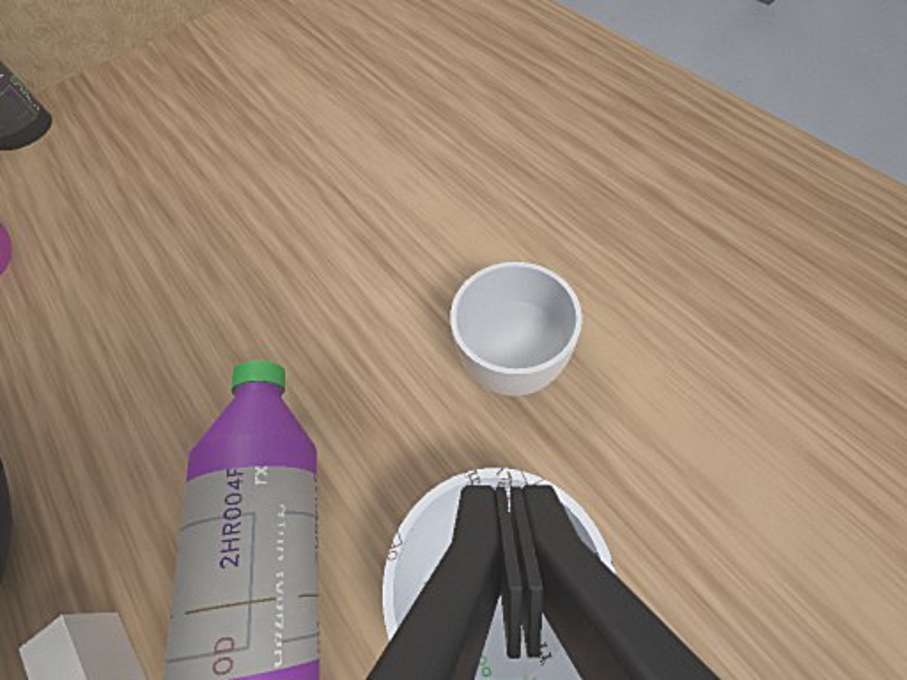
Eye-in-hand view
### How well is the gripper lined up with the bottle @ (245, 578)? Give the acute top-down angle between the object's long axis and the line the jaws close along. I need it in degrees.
82

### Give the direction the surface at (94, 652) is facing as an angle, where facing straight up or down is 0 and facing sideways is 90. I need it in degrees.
90

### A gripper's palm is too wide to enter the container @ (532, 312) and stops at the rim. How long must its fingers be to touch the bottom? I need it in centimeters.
3.7

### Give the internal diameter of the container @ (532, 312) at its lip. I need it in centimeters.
7.2

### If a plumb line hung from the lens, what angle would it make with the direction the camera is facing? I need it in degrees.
28

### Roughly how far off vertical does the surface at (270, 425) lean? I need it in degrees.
43

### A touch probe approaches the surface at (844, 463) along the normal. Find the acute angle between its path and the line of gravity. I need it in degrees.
0

